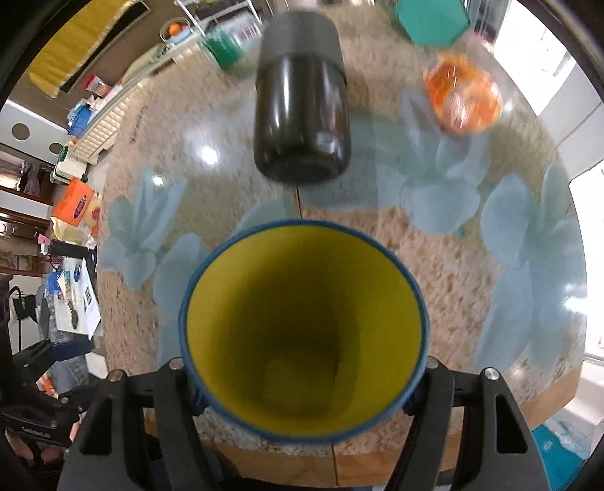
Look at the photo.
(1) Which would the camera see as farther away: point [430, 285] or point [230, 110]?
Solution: point [230, 110]
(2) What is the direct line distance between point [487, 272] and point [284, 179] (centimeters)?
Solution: 17.4 centimetres
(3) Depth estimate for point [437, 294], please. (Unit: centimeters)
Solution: 15.2 centimetres
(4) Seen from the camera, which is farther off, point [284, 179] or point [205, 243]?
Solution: point [205, 243]
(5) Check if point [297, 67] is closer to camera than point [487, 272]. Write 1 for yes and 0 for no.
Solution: 1
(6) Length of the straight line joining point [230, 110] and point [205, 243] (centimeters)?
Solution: 15.3 centimetres
